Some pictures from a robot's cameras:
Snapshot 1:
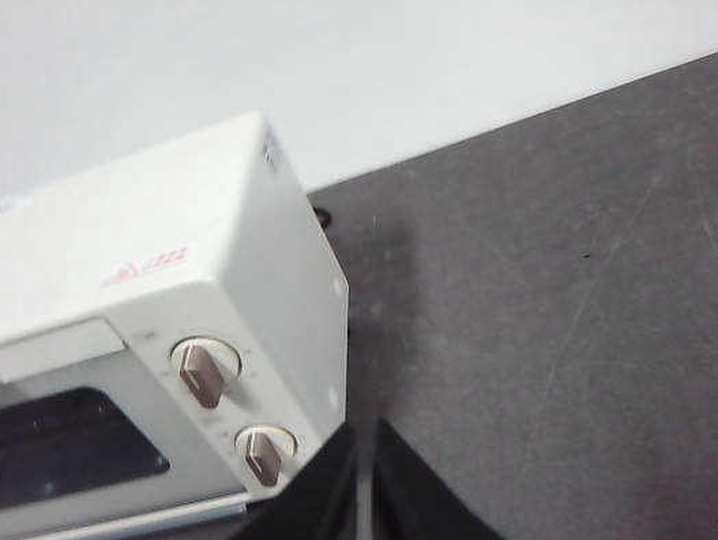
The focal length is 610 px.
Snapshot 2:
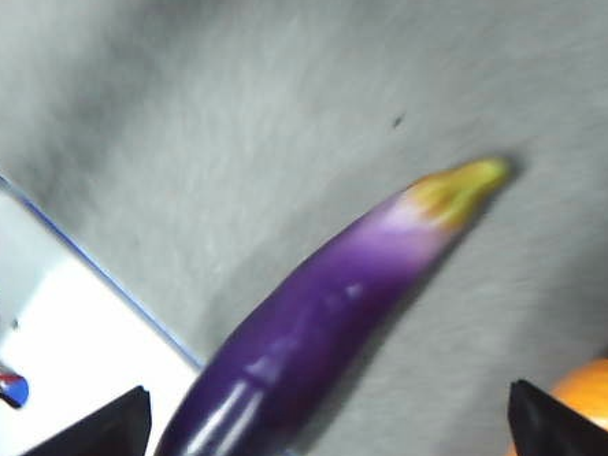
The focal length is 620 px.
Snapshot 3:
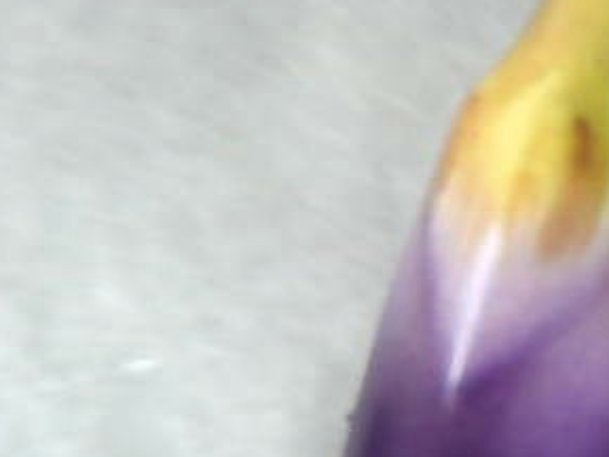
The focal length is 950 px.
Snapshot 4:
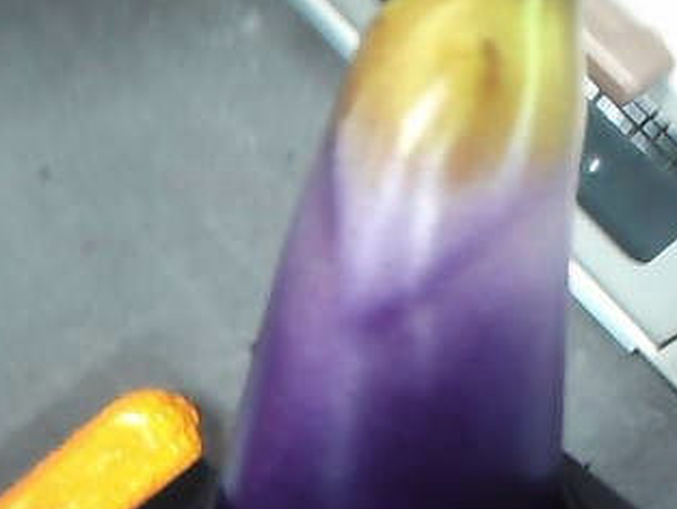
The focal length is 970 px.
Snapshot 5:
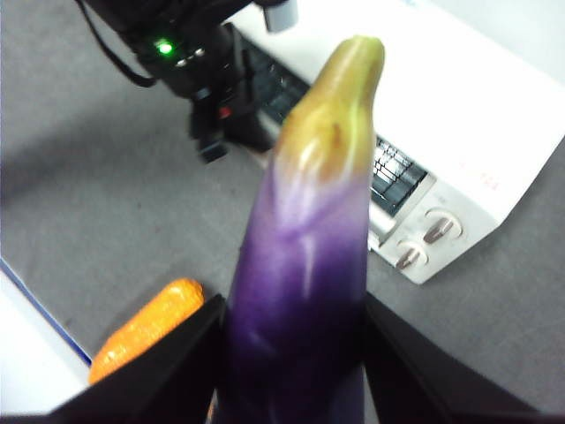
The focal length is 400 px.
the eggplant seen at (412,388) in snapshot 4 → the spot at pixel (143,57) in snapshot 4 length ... 462 mm
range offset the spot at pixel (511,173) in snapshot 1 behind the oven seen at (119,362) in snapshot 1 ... 329 mm
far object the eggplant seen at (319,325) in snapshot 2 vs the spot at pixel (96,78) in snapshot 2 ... the spot at pixel (96,78) in snapshot 2
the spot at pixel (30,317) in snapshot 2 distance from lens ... 357 mm
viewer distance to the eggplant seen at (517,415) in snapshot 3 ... 85 mm
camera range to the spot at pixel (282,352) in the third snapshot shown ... 136 mm
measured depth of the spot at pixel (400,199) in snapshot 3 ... 125 mm
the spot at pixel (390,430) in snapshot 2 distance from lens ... 253 mm
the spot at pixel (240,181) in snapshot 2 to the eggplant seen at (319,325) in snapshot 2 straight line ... 93 mm
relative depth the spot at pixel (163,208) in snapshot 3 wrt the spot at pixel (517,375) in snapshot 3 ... 56 mm
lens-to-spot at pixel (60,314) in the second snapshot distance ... 346 mm
